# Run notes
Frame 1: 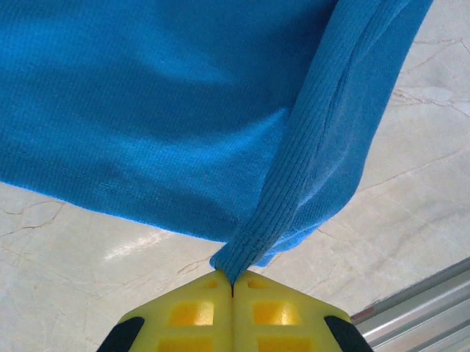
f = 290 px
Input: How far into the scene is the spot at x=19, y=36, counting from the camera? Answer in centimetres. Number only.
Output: 11.4
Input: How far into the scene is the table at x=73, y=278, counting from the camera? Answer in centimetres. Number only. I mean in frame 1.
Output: 15.1
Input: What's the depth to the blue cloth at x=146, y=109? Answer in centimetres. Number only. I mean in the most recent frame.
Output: 13.3
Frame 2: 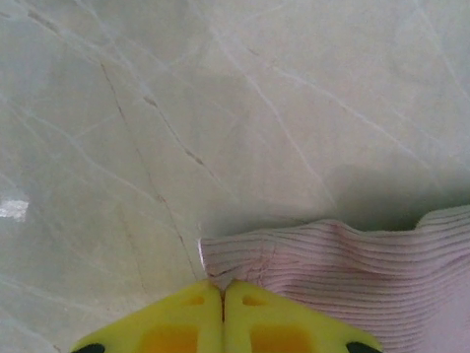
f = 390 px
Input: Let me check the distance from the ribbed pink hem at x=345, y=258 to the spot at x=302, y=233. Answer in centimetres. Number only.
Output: 1.5
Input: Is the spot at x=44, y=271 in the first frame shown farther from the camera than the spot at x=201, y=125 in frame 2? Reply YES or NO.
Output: YES.
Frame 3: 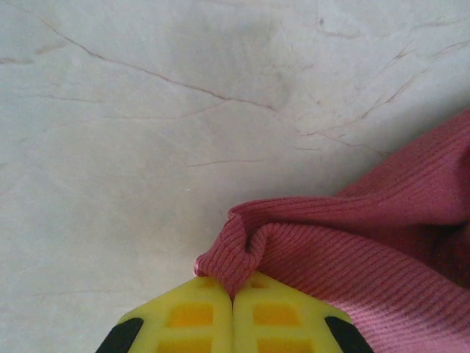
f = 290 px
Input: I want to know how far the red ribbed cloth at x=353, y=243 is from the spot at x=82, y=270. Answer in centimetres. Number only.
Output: 9.4
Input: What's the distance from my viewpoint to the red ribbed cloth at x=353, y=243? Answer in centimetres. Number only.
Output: 8.7
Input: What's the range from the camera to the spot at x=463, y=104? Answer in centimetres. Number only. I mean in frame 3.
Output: 8.7
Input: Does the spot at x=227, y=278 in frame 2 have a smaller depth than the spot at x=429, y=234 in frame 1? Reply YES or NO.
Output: YES.
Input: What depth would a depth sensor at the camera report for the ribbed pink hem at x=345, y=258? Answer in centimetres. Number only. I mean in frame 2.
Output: 10.3
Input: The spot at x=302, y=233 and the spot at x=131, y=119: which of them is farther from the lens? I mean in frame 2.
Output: spot at x=302, y=233
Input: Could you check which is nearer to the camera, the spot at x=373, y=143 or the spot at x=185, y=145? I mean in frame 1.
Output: spot at x=185, y=145
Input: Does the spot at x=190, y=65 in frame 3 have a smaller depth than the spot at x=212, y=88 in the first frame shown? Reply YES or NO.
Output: YES.
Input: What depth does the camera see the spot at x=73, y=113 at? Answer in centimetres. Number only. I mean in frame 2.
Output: 7.4
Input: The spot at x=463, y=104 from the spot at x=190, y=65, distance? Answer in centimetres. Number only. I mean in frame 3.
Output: 8.3
